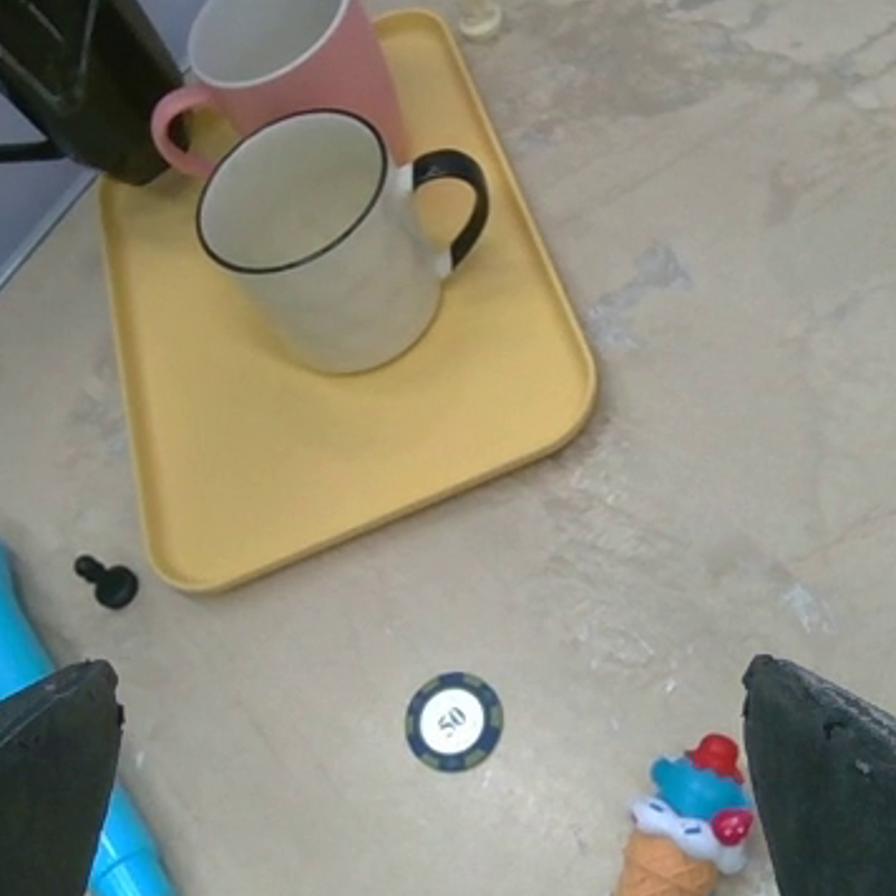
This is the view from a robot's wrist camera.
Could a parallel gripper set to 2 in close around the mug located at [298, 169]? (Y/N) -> N.
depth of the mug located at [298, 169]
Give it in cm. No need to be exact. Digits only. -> 50
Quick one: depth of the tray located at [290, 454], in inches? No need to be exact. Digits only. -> 20
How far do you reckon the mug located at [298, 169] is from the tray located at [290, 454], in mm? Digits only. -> 130
